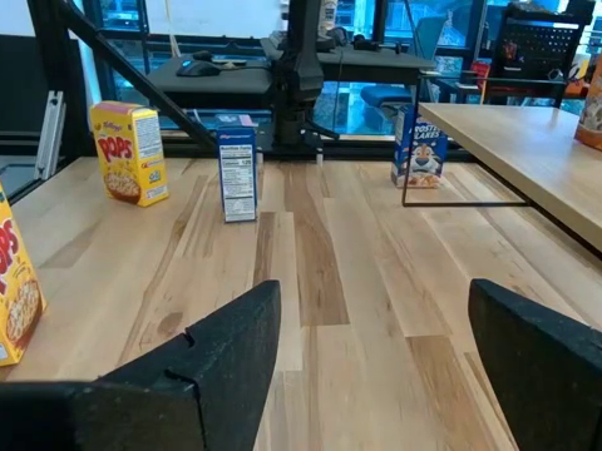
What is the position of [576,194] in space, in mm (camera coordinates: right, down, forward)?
(179, -20, 246)

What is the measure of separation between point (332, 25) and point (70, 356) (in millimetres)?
1398

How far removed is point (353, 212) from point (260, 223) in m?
0.130

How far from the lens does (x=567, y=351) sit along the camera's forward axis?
2.47 inches

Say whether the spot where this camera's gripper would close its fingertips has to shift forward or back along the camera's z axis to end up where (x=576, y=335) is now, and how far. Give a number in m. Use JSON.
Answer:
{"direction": "back", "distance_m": 0.040}

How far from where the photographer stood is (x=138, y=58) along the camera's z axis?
133.99 inches

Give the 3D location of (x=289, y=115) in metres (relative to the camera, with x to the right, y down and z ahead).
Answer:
(-0.019, -0.194, 0.725)

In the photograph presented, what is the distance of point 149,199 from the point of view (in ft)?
1.847

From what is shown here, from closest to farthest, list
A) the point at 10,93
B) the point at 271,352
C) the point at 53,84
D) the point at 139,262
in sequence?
the point at 271,352 < the point at 139,262 < the point at 53,84 < the point at 10,93

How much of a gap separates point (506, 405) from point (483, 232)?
0.474 meters

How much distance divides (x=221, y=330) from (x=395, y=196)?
22.23 inches

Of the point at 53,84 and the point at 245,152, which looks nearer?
the point at 245,152

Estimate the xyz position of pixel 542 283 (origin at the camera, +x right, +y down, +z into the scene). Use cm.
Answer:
(25.9, 6.3, 41.0)

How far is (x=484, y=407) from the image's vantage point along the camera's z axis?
276 millimetres

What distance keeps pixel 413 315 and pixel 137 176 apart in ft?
1.261

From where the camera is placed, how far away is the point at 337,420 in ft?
0.886

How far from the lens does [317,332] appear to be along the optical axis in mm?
345

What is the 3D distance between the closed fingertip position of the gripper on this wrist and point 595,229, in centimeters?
17.6

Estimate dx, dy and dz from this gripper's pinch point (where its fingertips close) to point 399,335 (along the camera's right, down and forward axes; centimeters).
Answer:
(6.4, 7.6, 23.5)

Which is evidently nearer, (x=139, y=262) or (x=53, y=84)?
(x=139, y=262)

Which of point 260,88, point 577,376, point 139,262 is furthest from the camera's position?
point 260,88

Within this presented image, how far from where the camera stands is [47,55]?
66.0 cm

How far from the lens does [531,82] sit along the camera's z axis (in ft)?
6.813

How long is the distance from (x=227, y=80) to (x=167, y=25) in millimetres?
2481

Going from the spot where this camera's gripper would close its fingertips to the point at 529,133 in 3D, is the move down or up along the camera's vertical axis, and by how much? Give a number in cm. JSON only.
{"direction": "up", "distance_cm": 11.2}

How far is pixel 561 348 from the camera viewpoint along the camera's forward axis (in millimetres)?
64
